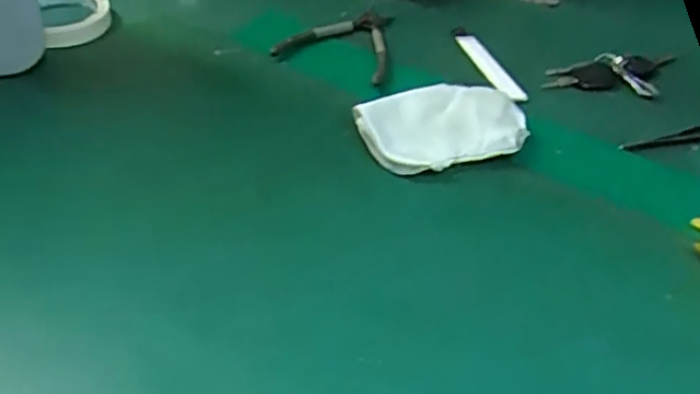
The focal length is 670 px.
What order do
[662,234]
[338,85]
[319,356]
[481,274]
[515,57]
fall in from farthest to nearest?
[515,57]
[338,85]
[662,234]
[481,274]
[319,356]

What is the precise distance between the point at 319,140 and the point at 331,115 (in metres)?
0.04

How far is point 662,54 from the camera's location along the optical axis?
68.6 centimetres

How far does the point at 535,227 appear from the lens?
47.1 cm

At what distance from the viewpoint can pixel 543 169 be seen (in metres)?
0.53

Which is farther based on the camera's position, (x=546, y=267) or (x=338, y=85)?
(x=338, y=85)

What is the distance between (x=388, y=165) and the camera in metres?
0.51

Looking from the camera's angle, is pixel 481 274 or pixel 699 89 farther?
pixel 699 89

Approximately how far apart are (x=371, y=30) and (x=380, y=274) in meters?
0.32

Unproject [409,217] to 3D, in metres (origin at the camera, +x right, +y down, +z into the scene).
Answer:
(0.042, 0.014, 0.468)

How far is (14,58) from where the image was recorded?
58.6 cm

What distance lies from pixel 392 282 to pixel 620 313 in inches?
5.76

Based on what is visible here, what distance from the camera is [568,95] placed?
611 mm

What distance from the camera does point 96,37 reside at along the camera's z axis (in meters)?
0.63

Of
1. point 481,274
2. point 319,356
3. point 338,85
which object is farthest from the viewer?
point 338,85

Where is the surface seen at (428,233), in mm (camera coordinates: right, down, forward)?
(54, 25, 457)

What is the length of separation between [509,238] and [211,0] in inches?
18.03

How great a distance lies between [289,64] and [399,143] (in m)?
0.17

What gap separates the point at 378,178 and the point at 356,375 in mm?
176

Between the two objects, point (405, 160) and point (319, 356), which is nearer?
point (319, 356)

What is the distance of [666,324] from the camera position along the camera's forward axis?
0.42 m

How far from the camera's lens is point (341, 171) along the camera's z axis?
1.677 feet

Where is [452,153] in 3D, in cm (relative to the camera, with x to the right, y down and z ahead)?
(7.8, -3.3, 50.9)
